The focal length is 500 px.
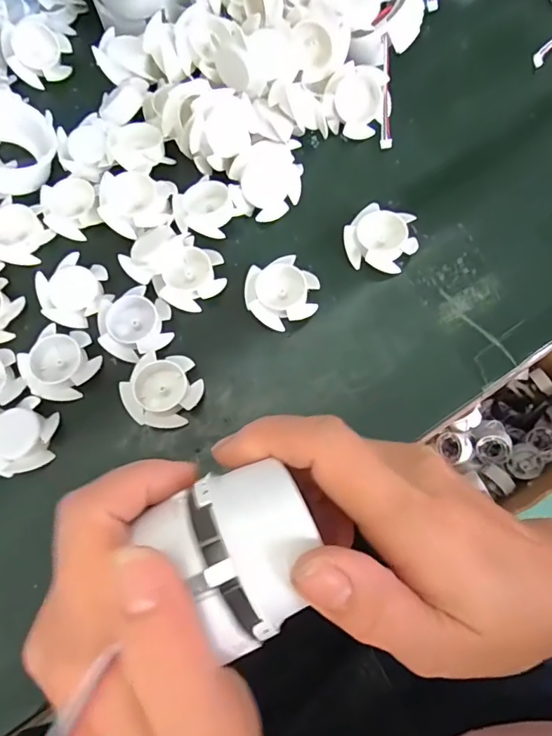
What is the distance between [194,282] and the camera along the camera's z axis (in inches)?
11.39

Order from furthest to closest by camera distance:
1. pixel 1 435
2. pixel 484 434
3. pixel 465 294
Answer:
pixel 484 434
pixel 465 294
pixel 1 435

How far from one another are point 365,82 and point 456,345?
17.3 cm

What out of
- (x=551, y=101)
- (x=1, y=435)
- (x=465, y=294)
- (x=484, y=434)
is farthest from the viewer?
(x=484, y=434)

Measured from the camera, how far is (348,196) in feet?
1.011

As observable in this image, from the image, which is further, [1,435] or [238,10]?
[238,10]

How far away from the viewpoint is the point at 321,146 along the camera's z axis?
0.317m

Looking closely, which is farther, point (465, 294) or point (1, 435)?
point (465, 294)

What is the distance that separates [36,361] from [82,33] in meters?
0.240

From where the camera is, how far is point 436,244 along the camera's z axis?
29.1 cm

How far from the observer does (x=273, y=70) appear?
29.0cm

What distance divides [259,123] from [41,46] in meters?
0.157

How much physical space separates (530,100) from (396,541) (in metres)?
0.307

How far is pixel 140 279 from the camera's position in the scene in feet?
0.926

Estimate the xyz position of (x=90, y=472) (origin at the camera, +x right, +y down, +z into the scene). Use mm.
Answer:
(-101, 57, 272)

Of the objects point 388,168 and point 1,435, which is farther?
point 388,168

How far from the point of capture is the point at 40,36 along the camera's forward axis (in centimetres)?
31.8

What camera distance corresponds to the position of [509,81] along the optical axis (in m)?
0.324

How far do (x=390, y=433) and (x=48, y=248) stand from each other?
0.231 meters

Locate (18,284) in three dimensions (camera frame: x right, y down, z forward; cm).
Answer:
(-15.1, -4.9, 29.1)

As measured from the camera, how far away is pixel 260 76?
28.9 cm

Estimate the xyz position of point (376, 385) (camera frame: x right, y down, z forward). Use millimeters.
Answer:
(55, 10, 273)

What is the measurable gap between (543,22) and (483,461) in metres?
0.635
